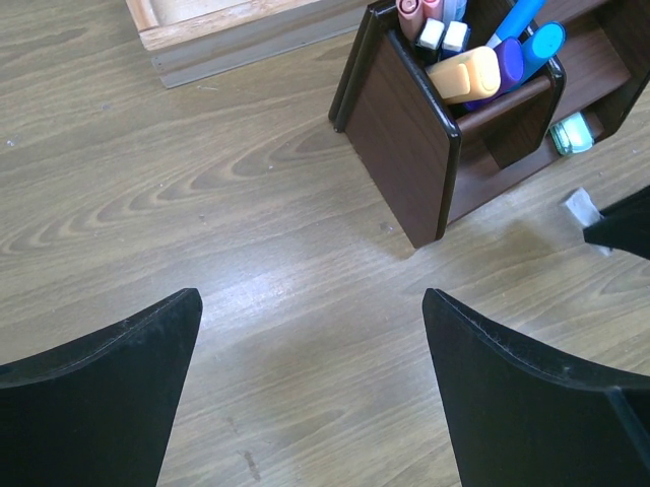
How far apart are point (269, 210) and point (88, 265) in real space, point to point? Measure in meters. 0.147 m
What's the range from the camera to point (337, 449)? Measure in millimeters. 304 mm
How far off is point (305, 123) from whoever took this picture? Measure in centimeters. 34.6 cm
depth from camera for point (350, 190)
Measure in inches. 13.4 in
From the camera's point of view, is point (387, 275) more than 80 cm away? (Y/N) N
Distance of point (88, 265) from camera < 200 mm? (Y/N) N
